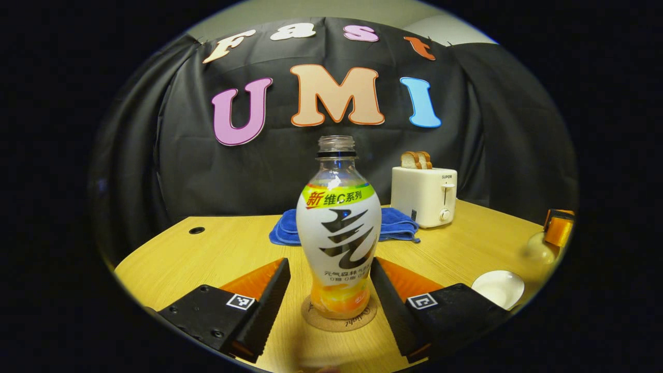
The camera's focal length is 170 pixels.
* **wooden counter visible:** YES
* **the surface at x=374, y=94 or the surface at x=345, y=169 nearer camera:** the surface at x=345, y=169
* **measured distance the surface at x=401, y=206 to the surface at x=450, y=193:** 15.2 cm
